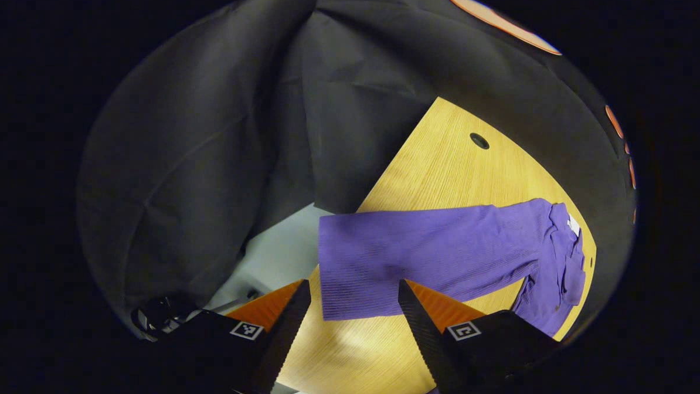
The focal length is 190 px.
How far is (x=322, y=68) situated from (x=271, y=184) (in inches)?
19.90

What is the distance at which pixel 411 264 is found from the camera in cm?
19.7

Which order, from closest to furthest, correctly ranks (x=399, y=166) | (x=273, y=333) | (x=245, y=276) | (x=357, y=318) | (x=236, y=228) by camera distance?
(x=273, y=333) → (x=357, y=318) → (x=399, y=166) → (x=236, y=228) → (x=245, y=276)

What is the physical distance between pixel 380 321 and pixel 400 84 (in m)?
0.616

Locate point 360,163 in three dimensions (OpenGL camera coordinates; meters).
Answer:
(0.039, 0.145, -0.710)

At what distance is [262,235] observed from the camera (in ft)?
2.762

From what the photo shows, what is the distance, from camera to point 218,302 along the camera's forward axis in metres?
0.622

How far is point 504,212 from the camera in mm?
246

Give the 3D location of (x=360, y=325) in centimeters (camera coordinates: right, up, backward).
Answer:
(1.0, -15.4, -15.4)

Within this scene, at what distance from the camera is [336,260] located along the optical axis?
0.633ft

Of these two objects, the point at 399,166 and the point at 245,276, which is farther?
the point at 245,276

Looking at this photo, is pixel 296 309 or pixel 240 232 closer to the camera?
pixel 296 309

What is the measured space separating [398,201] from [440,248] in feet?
0.294

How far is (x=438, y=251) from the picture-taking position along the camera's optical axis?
206 millimetres

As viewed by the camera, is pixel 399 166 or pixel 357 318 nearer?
pixel 357 318

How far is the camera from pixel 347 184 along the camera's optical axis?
824 millimetres

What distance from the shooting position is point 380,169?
725mm

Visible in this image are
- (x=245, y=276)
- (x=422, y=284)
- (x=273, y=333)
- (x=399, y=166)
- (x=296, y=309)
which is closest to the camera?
(x=273, y=333)

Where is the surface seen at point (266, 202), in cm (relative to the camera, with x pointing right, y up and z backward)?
(-34.5, -2.3, -71.9)

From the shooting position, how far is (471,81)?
320mm

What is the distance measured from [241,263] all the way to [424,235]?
880 millimetres

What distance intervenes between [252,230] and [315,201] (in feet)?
1.214

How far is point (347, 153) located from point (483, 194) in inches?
19.93
